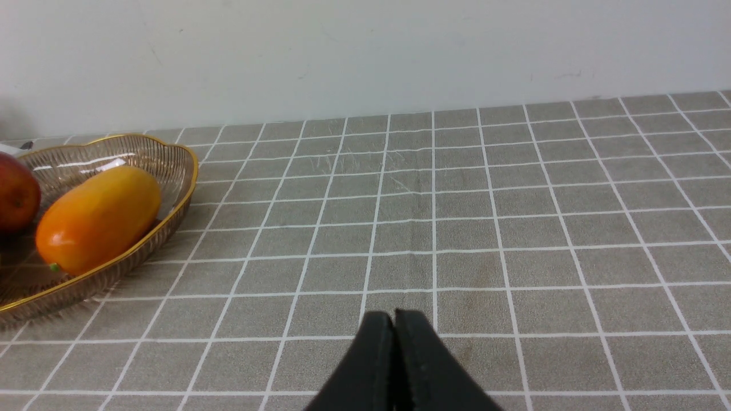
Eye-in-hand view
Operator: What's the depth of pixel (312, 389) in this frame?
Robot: 29.0 centimeters
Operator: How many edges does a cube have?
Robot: A cube has twelve edges.
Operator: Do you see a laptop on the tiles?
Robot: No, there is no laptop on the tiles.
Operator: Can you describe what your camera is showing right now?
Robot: I see a grey tiled surface with pale grout lines in front of a plain white wall, a bowl of fruit at the left edge, and the dark tip of my gripper at the bottom.
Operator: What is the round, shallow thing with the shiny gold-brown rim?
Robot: It is a bowl or basket holding fruit.
